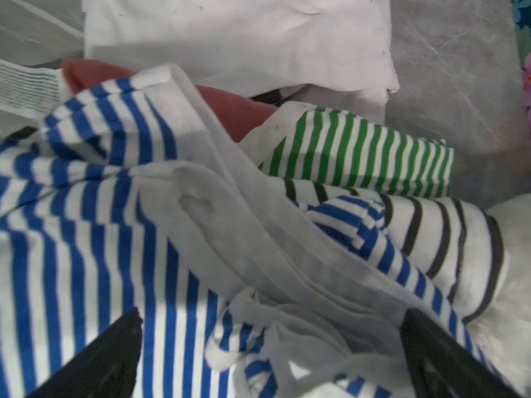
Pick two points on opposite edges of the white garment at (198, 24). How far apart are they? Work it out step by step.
True size: about 23.7 cm
Edge pixels: (84, 24), (390, 24)
Apparent size = 390 - 84 = 306 px
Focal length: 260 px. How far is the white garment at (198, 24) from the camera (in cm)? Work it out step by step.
Depth = focal length * true size / apparent size = 260 * 23.7 / 306 = 20.1 cm
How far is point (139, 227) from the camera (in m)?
0.10
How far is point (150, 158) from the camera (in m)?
0.10
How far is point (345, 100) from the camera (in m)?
0.23
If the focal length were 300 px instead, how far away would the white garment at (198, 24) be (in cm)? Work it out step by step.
Depth = focal length * true size / apparent size = 300 * 23.7 / 306 = 23.2 cm
